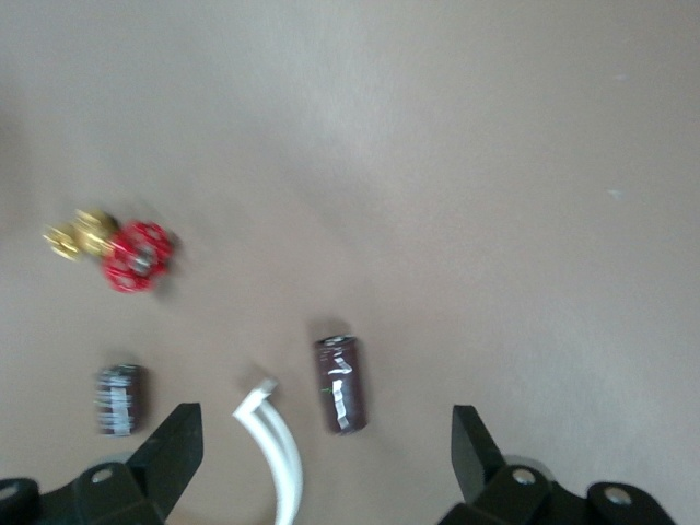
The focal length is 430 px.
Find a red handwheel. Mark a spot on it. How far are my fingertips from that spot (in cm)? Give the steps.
Where the fingertips would meet: pixel (326, 427), depth: about 16.4 cm
Red handwheel: pixel (142, 246), depth: about 28.3 cm
Ahead = object depth - fingertip depth = 28.3 - 16.4 = 11.9 cm
Right of the fingertips: about -13.1 cm
Down from the fingertips: about -7.6 cm
Total distance = sqrt(ahead^2 + right^2 + down^2) = sqrt(11.9^2 + (-13.1)^2 + (-7.6)^2) = 19.3 cm
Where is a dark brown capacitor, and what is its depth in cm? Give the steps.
Position in the image: (336, 352)
Edge pixels: (334, 336), (346, 433)
Apparent size = sqrt((346 - 334)^2 + (433 - 336)^2) = 98 px
Real size: about 6.5 cm
Distance from the camera = focal length * real size / apparent size = 430 * 6.5 / 98 = 28.5 cm
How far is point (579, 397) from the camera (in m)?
0.284
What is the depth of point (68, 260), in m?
0.329
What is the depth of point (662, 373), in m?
0.275
